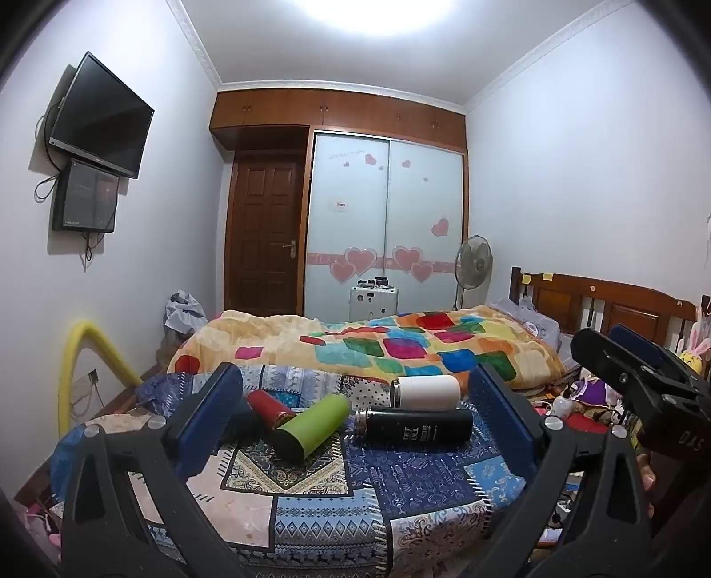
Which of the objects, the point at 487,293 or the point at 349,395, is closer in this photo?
the point at 349,395

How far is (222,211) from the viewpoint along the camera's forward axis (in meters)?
2.735

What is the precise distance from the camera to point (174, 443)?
2.40 inches

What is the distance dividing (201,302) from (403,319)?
6.678 ft

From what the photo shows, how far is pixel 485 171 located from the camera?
2.118 metres

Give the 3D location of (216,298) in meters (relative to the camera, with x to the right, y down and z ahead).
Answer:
(-1.593, 0.136, 2.837)

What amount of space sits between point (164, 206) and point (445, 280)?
2.484 metres

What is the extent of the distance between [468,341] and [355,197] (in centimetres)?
169.5

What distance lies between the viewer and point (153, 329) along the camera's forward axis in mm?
1467

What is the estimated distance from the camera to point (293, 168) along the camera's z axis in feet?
9.189

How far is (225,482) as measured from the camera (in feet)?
0.926

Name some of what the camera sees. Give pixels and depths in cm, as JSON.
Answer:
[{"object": "patterned cloth", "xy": [400, 485], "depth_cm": 31.5}]

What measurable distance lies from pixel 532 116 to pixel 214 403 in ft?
7.321

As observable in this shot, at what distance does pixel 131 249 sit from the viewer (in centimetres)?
120.5

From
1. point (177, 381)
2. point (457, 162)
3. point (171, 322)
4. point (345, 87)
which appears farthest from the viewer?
point (457, 162)

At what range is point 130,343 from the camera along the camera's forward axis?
1181 mm

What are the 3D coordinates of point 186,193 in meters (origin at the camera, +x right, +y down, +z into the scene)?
(-1.416, -0.776, 1.868)

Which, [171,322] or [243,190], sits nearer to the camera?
[171,322]
